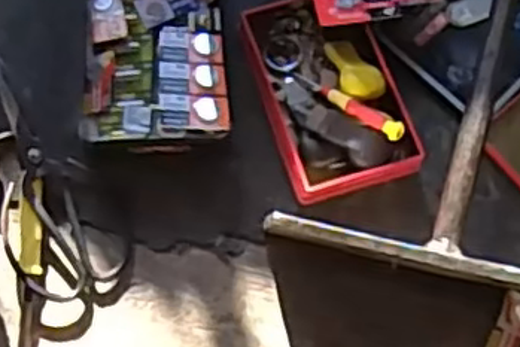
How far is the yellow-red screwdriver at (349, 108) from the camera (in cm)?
69.0
